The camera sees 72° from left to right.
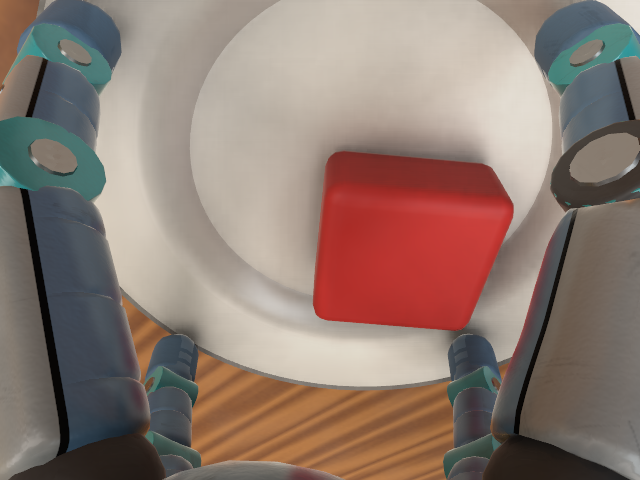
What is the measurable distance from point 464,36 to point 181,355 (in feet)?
0.417

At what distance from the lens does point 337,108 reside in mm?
123

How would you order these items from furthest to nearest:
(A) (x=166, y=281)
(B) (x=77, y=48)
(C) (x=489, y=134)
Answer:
(A) (x=166, y=281), (C) (x=489, y=134), (B) (x=77, y=48)

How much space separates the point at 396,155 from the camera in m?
0.127

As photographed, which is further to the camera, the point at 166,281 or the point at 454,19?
the point at 166,281

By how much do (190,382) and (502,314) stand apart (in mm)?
108

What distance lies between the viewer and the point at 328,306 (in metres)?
0.133

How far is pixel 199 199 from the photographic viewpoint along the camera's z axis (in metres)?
0.142

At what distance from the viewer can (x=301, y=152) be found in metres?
0.131

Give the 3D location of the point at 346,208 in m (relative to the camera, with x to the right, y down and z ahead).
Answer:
(0.007, -0.008, 0.112)

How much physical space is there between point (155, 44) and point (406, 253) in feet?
0.266

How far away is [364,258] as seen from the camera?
0.121 meters

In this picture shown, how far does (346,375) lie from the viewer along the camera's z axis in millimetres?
176

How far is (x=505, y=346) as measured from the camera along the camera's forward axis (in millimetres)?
162

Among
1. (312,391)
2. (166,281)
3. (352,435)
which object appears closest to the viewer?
(166,281)

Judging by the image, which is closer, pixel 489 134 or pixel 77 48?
pixel 77 48

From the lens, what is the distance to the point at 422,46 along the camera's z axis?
11.2 cm

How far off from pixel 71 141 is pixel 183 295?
0.314ft

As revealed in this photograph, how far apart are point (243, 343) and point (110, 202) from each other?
0.230 ft

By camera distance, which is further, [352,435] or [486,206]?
[352,435]

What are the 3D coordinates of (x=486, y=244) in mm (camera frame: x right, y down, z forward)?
(44, 1, 117)

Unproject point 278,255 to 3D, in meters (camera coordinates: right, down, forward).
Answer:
(-0.015, 0.005, 0.155)

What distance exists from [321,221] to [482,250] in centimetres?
4.4
